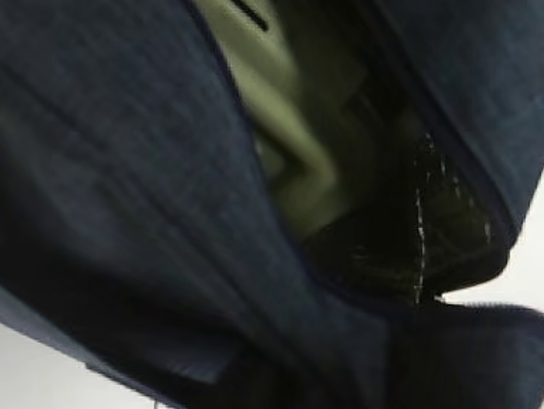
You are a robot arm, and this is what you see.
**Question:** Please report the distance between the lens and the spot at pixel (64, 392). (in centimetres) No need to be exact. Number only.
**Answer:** 28

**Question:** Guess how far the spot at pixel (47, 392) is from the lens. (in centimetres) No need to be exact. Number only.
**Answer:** 28

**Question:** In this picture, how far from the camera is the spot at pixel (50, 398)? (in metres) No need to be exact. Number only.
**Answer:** 0.28

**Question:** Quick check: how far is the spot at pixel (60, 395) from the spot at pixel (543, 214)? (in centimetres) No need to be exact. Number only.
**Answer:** 24

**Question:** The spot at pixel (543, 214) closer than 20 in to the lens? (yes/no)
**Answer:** yes

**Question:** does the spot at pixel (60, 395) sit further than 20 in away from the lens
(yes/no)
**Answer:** no

